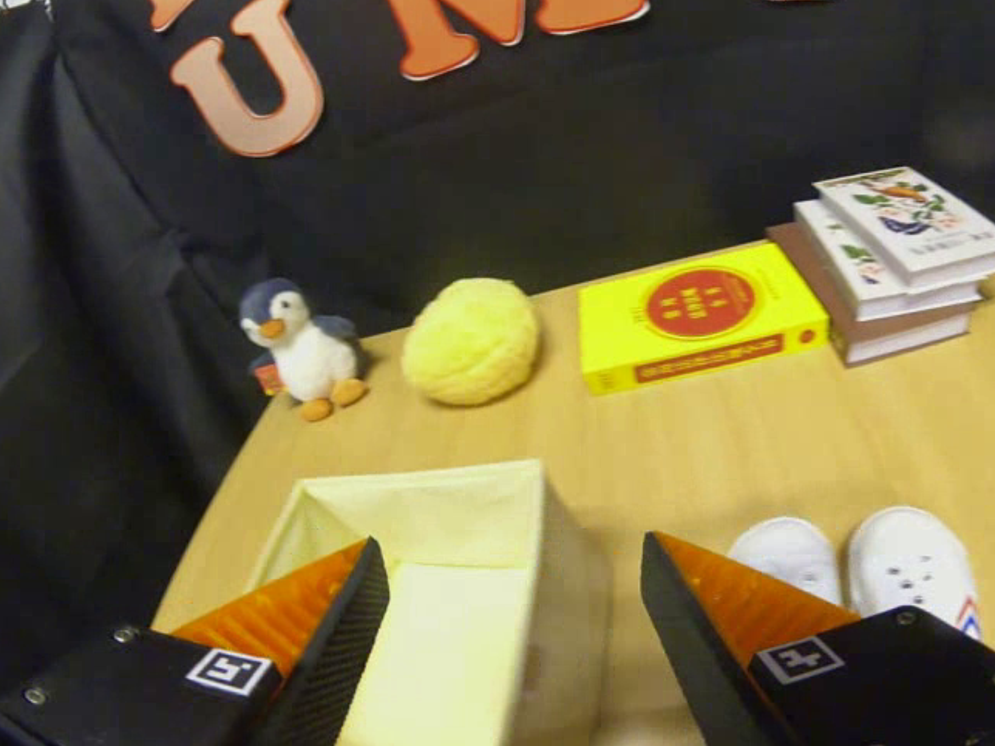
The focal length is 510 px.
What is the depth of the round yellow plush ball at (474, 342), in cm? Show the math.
Physical size: about 15.0 cm
Endpoints: (405, 342), (538, 342)
Size in the image = 538 - 405 = 133 px
Depth = focal length * physical size / size in the image = 510 * 15.0 / 133 = 57.5 cm
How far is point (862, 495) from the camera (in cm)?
31.0
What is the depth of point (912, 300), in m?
0.38
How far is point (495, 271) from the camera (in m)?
0.87
